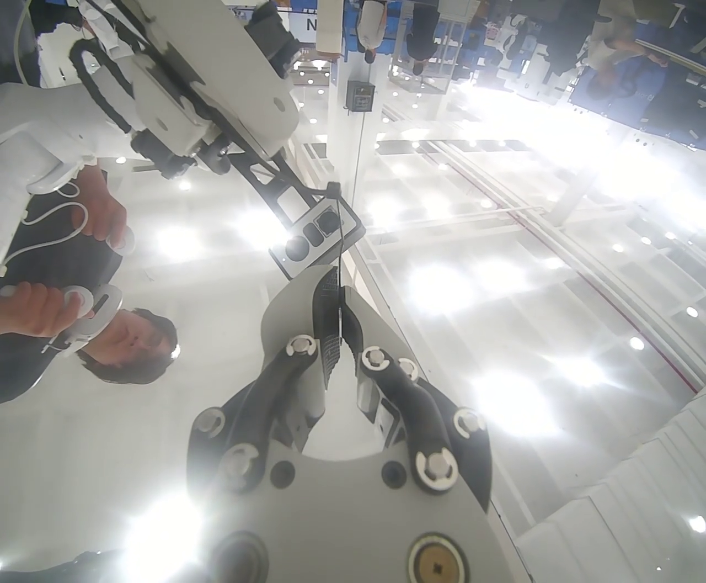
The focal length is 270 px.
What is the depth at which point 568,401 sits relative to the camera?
3700 millimetres

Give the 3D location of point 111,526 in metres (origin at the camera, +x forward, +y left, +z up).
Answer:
(1.972, 1.947, -1.967)

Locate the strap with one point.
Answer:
(340, 243)

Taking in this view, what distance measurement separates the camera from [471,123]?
6770mm

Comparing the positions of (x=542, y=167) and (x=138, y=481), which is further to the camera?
(x=542, y=167)

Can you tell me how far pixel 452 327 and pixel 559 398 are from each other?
5.961ft

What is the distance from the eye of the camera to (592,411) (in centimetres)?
358.2

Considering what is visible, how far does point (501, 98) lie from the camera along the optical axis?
5888 millimetres

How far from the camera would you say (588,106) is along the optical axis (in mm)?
3550

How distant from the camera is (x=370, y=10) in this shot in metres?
3.781

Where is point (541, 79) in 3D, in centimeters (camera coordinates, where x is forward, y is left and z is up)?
(327.1, -266.9, 285.6)

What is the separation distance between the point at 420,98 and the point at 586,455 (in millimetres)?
7935

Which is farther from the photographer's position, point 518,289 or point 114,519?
point 518,289

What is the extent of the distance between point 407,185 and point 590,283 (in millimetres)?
4432

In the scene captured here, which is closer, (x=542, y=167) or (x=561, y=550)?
(x=561, y=550)

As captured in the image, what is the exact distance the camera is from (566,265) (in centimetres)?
487.8

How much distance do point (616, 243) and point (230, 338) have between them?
24.534 ft

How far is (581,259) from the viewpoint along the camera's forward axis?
491.7 cm
